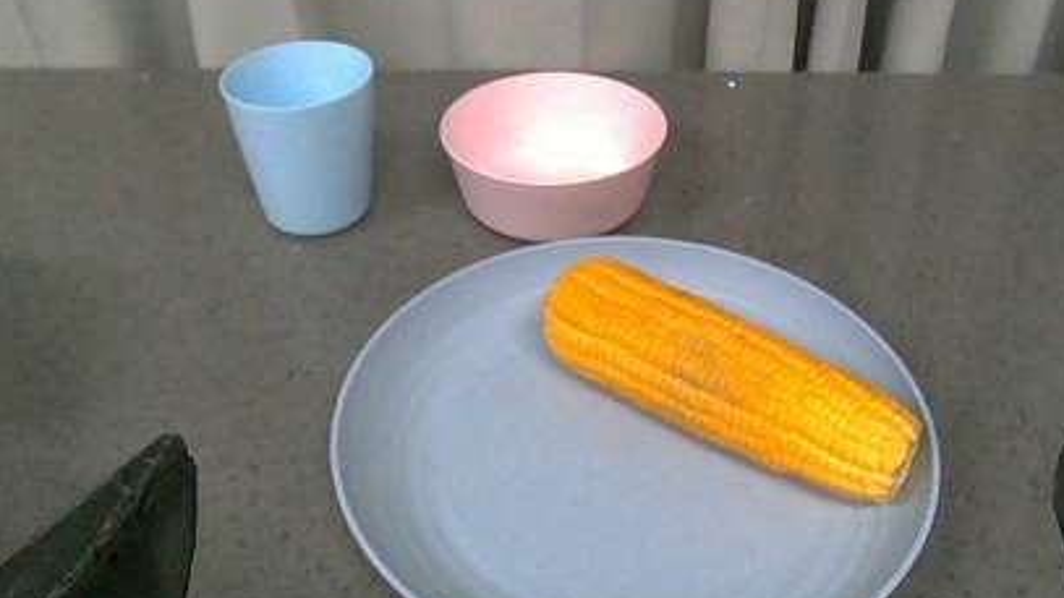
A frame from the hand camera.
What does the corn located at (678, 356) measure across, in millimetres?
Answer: 47 millimetres or so.
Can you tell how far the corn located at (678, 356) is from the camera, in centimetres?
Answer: 39.9 centimetres from the camera.
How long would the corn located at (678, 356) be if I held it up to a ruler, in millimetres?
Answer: It's 152 millimetres long.
